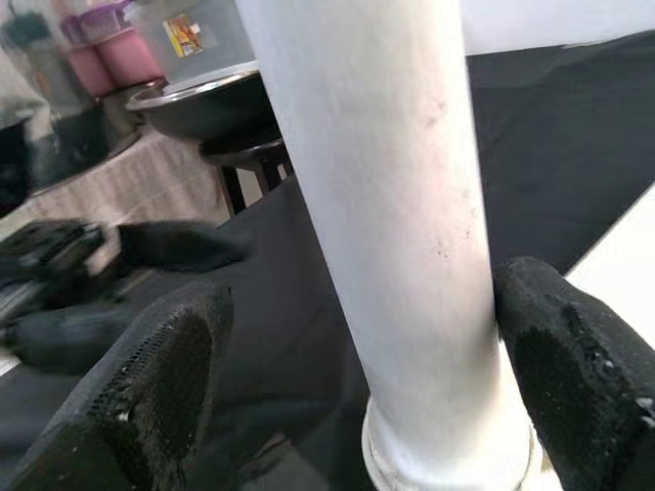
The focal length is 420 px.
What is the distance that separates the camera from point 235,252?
202 millimetres

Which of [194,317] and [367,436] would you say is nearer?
[194,317]

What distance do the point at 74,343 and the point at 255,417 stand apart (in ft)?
0.403

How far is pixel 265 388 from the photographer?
249 mm

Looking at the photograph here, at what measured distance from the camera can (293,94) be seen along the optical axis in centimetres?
6.9

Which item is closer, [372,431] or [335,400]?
[372,431]

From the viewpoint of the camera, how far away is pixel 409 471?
10.8 cm

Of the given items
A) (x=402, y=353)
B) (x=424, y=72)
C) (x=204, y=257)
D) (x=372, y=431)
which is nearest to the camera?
(x=424, y=72)

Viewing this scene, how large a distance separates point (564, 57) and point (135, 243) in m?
0.629

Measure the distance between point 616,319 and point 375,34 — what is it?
60 millimetres

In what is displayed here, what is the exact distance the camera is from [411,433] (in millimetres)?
99

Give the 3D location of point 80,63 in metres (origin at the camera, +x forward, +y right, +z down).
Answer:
(0.896, -0.542, -0.392)

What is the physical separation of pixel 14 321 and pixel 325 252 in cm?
13.5

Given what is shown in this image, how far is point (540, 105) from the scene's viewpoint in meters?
0.461

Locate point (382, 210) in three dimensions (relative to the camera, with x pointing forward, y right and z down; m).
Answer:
(0.072, 0.009, -0.006)

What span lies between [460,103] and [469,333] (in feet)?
0.151

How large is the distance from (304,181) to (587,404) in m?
0.060

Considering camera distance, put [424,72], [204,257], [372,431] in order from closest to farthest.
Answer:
[424,72] → [372,431] → [204,257]

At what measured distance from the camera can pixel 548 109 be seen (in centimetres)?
44.6

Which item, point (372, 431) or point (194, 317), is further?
point (372, 431)

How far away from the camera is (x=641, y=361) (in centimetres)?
5.9

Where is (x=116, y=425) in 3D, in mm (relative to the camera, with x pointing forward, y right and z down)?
(58, -30, 26)

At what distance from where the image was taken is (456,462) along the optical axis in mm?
101
